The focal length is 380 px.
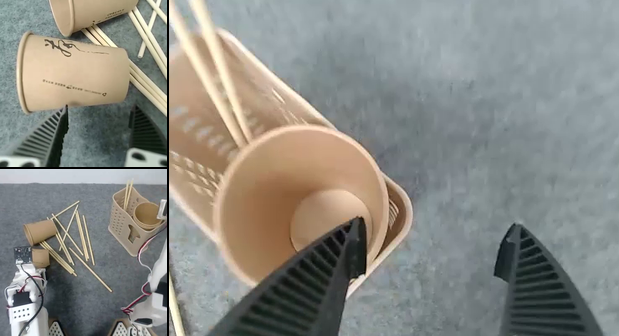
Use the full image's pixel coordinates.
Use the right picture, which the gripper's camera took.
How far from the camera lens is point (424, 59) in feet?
1.21

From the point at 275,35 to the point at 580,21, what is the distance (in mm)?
305

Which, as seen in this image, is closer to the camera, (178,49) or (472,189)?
(178,49)

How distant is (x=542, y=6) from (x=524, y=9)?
0.02 meters

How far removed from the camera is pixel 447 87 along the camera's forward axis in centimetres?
36.3

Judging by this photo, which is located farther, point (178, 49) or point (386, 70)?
point (386, 70)

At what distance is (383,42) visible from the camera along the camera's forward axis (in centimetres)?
37.4

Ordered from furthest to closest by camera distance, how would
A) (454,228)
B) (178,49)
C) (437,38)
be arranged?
(437,38)
(454,228)
(178,49)

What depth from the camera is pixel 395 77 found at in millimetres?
364

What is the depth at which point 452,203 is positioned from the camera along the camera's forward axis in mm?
335

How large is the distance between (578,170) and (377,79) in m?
0.21

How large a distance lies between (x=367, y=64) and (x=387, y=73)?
2.2cm

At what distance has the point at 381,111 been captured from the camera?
35.5 cm

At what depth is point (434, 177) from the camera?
0.34 m

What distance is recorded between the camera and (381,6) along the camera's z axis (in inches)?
15.12

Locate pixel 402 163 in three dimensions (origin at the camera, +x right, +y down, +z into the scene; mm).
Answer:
(8, -5, 342)

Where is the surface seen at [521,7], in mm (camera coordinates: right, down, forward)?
(130, -165, 387)

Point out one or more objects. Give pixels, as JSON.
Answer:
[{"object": "top cup", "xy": [301, 209]}]
